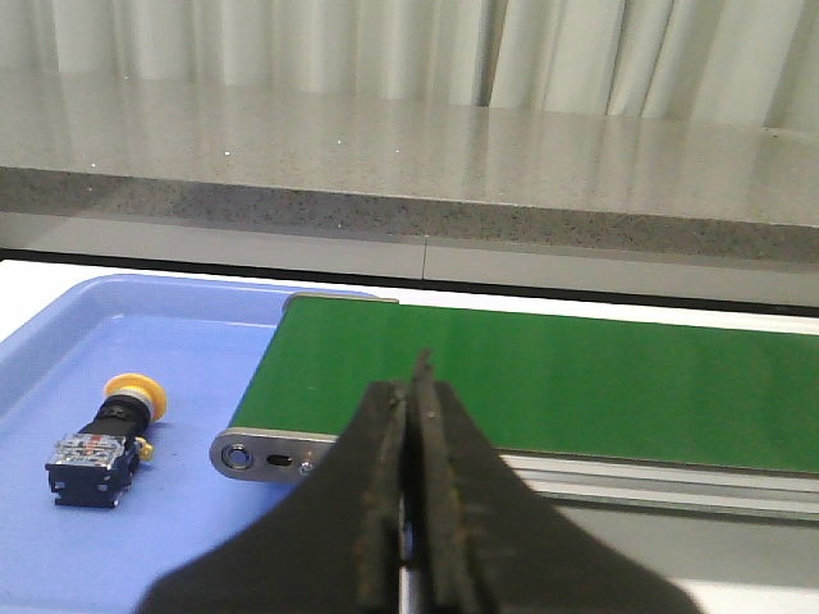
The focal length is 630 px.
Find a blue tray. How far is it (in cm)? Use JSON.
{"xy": [77, 331], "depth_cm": 49.0}
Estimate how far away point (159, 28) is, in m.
1.113
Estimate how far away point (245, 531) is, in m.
0.068
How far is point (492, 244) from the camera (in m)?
0.619
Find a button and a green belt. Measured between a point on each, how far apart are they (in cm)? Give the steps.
Button: pixel (108, 434), depth ≈ 35.2 cm
Green belt: pixel (576, 383), depth ≈ 36.9 cm
Difference across the image ≈ 26.7 cm
Depth difference = 36.9 - 35.2 = 1.7 cm
Distance = sqrt(difference across the image^2 + depth difference^2) = sqrt(26.7^2 + 1.7^2) = 26.8 cm
